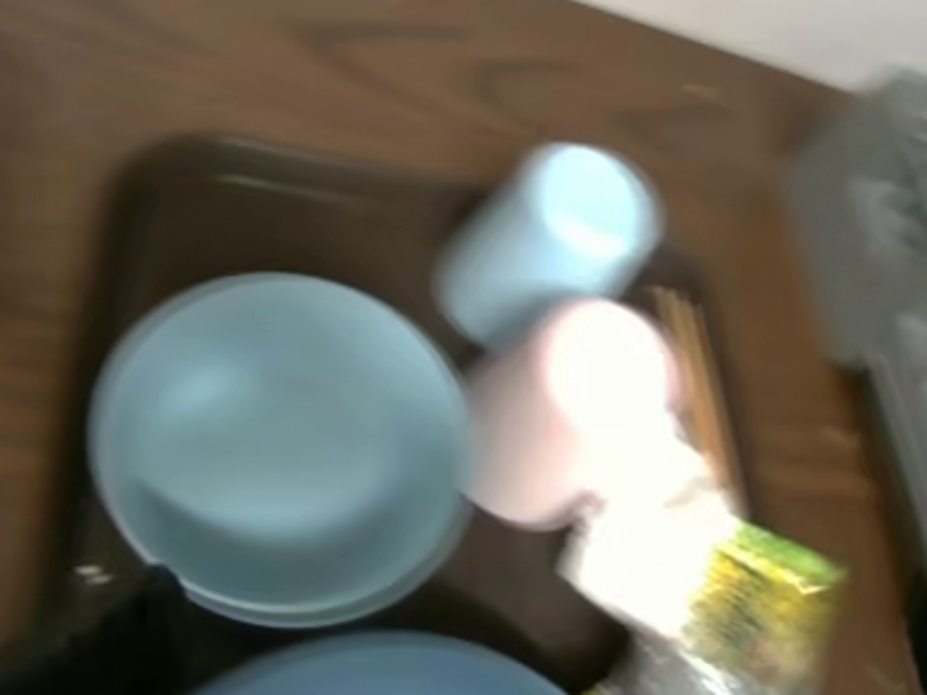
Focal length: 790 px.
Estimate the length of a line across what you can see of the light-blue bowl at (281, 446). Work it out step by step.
True span ≈ 11.7 cm
Edge pixels: (279, 274), (279, 625)
Span in pixels = 625 − 274 = 351 px
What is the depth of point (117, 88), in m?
0.344
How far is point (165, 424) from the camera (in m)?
0.279
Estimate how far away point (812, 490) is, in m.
0.420
